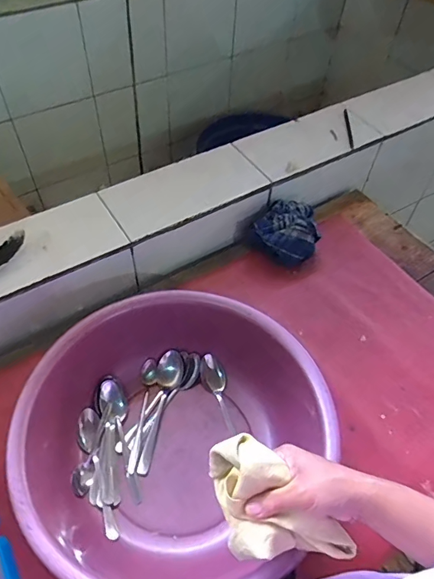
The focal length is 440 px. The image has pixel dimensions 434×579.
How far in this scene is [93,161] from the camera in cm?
177.0

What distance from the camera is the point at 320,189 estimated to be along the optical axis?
103.1cm

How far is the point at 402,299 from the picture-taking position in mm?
851

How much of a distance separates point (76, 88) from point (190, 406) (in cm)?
134.5

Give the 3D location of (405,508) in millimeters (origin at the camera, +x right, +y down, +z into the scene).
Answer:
(165, 192, 384)

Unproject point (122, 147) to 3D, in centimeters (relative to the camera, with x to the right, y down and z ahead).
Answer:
(-39.3, -58.5, 180.3)

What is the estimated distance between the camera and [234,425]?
0.65 meters

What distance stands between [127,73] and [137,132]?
9.19 inches

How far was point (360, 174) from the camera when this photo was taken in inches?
40.31

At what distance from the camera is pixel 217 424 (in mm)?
657

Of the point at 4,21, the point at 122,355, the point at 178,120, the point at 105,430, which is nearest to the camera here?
the point at 105,430

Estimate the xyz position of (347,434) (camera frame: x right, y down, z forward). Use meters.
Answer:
(0.203, 0.227, 0.681)

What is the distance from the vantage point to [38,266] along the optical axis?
69.6 cm

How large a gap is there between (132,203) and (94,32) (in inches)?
36.13

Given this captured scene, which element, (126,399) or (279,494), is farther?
(126,399)

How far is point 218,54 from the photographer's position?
1778 mm

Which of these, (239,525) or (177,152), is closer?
(239,525)

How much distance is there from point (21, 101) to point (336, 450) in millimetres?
1501

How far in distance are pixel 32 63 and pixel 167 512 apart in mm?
1448

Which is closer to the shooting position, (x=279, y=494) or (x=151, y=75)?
(x=279, y=494)

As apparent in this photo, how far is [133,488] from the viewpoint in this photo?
59.7 cm

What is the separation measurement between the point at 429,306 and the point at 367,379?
0.714 ft

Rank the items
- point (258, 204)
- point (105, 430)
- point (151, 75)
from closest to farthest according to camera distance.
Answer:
1. point (105, 430)
2. point (258, 204)
3. point (151, 75)
